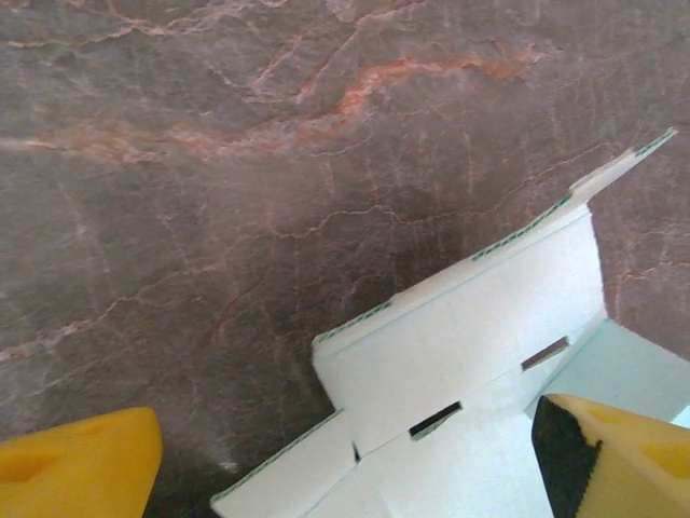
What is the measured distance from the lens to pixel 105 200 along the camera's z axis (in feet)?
0.370

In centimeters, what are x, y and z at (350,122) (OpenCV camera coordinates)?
(0.4, -4.5, 13.8)

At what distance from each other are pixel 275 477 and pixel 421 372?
51 millimetres

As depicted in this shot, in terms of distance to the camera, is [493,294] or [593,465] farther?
[493,294]

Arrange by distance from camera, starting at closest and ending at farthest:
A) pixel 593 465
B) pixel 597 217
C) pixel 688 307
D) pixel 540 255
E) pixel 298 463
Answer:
pixel 593 465
pixel 298 463
pixel 540 255
pixel 597 217
pixel 688 307

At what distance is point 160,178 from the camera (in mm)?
117

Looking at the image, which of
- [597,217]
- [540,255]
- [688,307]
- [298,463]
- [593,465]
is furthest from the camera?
[688,307]

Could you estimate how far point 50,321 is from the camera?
11.1 centimetres

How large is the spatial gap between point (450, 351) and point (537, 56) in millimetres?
121

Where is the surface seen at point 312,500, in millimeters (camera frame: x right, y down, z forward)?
(-8, 65, 114)

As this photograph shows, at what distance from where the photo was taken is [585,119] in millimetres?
179

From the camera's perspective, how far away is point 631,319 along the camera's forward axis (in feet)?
0.686

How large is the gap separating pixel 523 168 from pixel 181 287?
0.445 ft

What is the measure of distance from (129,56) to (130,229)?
4.6cm

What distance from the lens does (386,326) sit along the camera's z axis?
0.400 ft

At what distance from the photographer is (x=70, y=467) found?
0.209ft

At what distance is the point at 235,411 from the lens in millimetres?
135

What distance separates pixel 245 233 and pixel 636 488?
107mm

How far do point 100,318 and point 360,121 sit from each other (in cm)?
9.8

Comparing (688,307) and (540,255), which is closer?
(540,255)

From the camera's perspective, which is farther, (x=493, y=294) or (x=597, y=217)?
(x=597, y=217)

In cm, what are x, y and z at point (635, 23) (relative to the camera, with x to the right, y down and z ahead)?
(12.9, -10.3, 18.4)

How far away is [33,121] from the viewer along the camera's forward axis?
0.105 m
